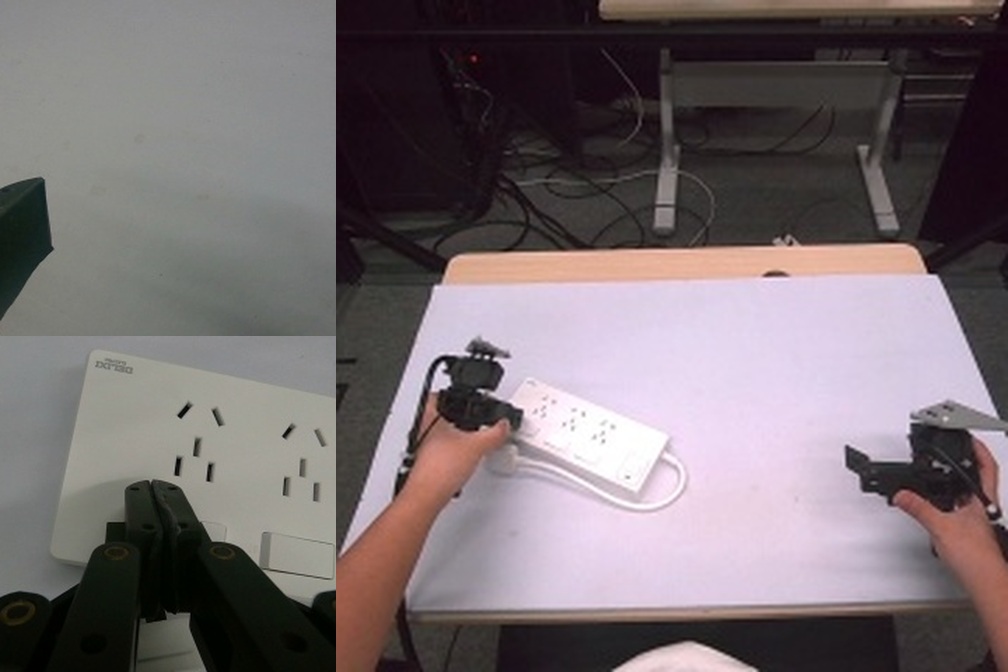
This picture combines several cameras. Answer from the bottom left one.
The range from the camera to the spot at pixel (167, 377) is 12.3 cm.
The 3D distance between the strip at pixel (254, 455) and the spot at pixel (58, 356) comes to 10.2 cm.
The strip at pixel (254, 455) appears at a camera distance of 12.6 cm.
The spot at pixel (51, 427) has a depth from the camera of 13.4 cm.
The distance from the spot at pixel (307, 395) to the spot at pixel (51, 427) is 11.2 cm.
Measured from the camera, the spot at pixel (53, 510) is 12.8 cm away.
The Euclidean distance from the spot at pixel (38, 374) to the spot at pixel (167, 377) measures 6.3 cm.
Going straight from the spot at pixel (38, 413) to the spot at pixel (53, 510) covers 4.6 cm.
